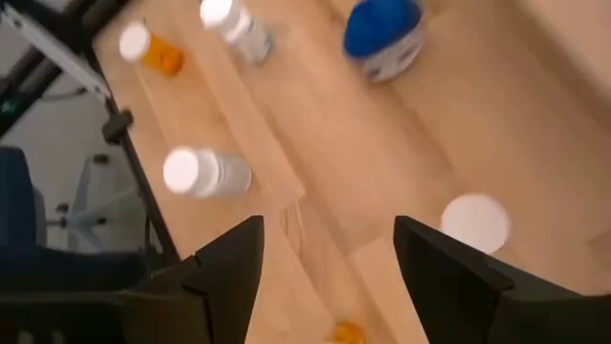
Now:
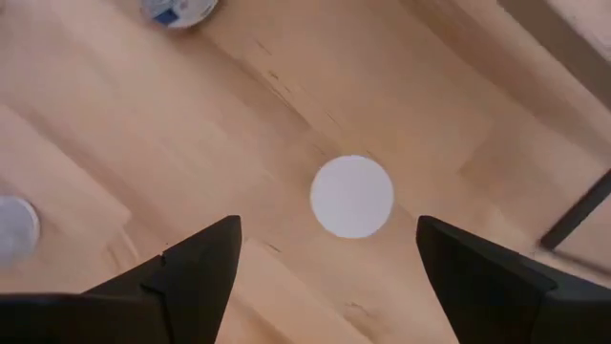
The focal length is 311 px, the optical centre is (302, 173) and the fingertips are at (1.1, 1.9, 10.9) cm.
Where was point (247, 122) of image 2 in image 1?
[405, 154]
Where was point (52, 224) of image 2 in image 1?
[257, 184]
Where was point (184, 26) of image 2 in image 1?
[381, 81]
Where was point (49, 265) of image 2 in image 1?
[246, 209]
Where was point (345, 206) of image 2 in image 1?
[467, 228]
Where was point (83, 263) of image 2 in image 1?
[266, 215]
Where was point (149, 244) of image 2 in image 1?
[311, 217]
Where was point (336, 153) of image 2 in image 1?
[468, 193]
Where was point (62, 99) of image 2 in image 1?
[288, 109]
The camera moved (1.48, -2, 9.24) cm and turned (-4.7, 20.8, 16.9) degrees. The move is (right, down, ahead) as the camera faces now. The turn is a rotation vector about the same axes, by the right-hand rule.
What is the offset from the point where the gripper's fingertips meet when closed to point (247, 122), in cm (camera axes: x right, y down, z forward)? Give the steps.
In image 1: (405, 154)
Lens distortion: small
With the camera's turn undone = (405, 154) rotated by (4.7, -20.8, -16.9) degrees = (277, 118)
Parallax in x = 277 − 247 = 30 px
Pixels from centre = 277 − 302 = -25 px
Depth = (focal length × move right − pixels from centre × move ahead) ÷ parallax = (311 × 1.48 − (-25) × 9.24) ÷ 30 = (460.28 − (-231)) ÷ 30 = 691.28 ÷ 30 = 23.0 cm
Right of the camera = (x − centre x) × depth ÷ focal length = (247 − 302) × 23.0 ÷ 311 = -4.1 cm
Down from the camera = (y − centre y) × depth ÷ focal length = (122 − 173) × 23.0 ÷ 311 = -3.8 cm
From the fingertips = (right, down, depth) − fingertips = (-4.1, -3.8, 23.0) − (1.1, 1.9, 10.9) = (-5.2, -5.7, 12.1) cm
Is that point where the fingertips would close? no
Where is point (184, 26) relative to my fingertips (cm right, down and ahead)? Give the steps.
In image 1: (381, 81)
Lens distortion: small
With the camera's turn undone = (381, 81) rotated by (4.7, -20.8, -16.9) degrees = (234, 51)
Parallax in x = 234 − 184 = 50 px
Pixels from centre = 234 − 302 = -68 px
Depth = (focal length × move right − pixels from centre × move ahead) ÷ parallax = (311 × 1.48 − (-68) × 9.24) ÷ 50 = (460.28 − (-628.32)) ÷ 50 = 1088.6 ÷ 50 = 21.8 cm
Right of the camera = (x − centre x) × depth ÷ focal length = (184 − 302) × 21.8 ÷ 311 = -8.3 cm
Down from the camera = (y − centre y) × depth ÷ focal length = (26 − 173) × 21.8 ÷ 311 = -10.3 cm
From the fingertips = (right, down, depth) − fingertips = (-8.3, -10.3, 21.8) − (1.1, 1.9, 10.9) = (-9.4, -12.2, 10.9) cm
Is that point where the fingertips would close? no
